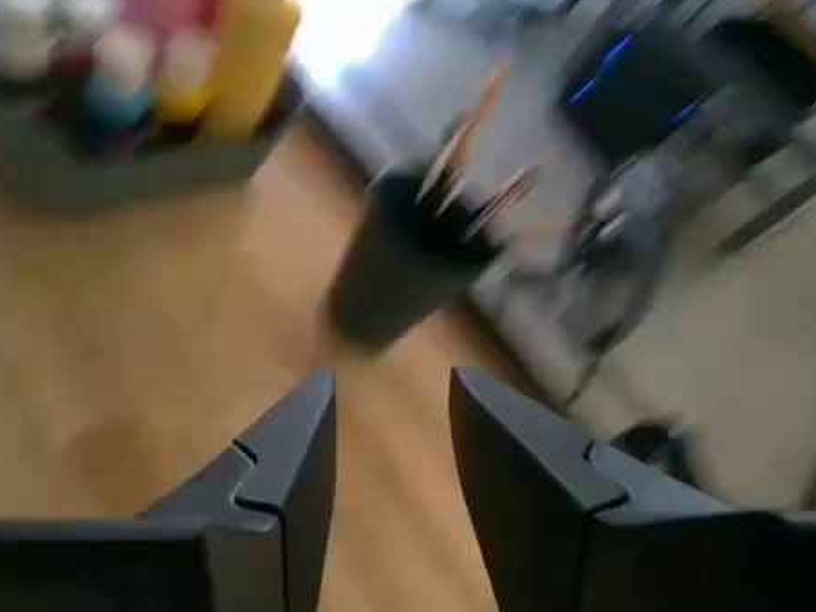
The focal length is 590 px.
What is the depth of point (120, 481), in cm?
28.3
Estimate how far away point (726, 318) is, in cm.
231.0
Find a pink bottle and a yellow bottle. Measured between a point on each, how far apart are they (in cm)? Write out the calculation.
Pink bottle: at (168, 17), depth ≈ 33.2 cm
Yellow bottle: at (257, 8), depth ≈ 32.5 cm
Gap across the image ≈ 5.2 cm
Depth gap = 33.2 - 32.5 = 0.7 cm
Distance = √(gap across the image² + depth gap²) = √(5.2² + 0.7²) = 5.2 cm
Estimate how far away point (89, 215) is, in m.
0.365
